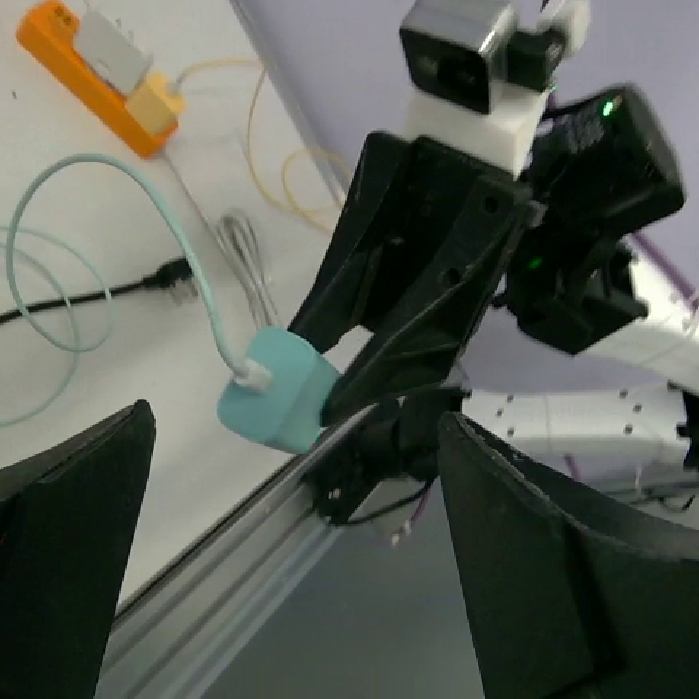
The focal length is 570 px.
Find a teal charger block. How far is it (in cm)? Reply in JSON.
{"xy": [280, 418], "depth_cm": 20.5}
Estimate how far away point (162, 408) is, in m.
0.52
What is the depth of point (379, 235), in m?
0.26
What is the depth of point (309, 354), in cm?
21.2
